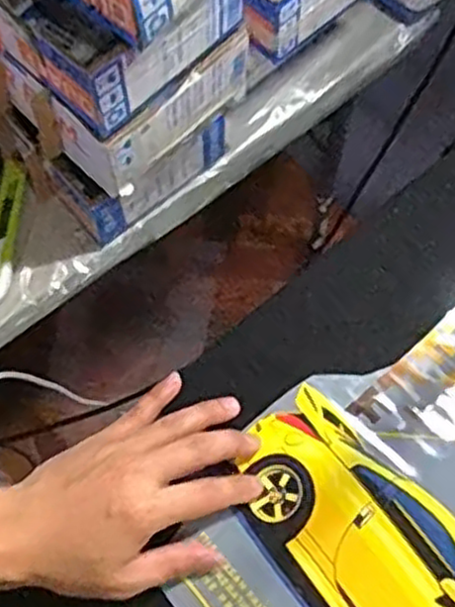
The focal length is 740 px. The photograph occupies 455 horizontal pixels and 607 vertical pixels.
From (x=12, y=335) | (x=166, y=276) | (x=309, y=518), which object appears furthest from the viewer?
(x=166, y=276)

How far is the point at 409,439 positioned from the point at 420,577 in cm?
8.8

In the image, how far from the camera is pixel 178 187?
727 mm

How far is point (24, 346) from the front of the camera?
150.0 centimetres

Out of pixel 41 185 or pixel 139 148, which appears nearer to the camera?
pixel 139 148

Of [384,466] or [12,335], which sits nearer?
[384,466]

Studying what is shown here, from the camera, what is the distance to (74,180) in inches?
27.26

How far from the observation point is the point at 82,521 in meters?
0.43

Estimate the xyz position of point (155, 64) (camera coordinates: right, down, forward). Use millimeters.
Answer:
(-53, -175, 543)

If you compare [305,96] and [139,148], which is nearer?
[139,148]

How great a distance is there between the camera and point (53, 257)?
0.73 metres

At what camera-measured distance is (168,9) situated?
0.47 metres

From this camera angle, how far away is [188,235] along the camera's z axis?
150.2 centimetres

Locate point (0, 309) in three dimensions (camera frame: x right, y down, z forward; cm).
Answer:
(-21.6, 0.6, 69.3)

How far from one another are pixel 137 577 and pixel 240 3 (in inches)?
16.85

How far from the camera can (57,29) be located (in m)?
0.60

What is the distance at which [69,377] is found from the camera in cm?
152.7

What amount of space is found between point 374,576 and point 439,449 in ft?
0.31

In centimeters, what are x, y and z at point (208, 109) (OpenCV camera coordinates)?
(-1.7, -16.6, 63.6)

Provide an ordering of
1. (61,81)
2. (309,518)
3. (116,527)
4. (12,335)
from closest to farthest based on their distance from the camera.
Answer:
(116,527) → (309,518) → (61,81) → (12,335)

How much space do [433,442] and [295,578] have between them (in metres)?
0.13

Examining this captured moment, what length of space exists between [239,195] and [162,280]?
23.5cm

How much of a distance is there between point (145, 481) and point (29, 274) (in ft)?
1.04
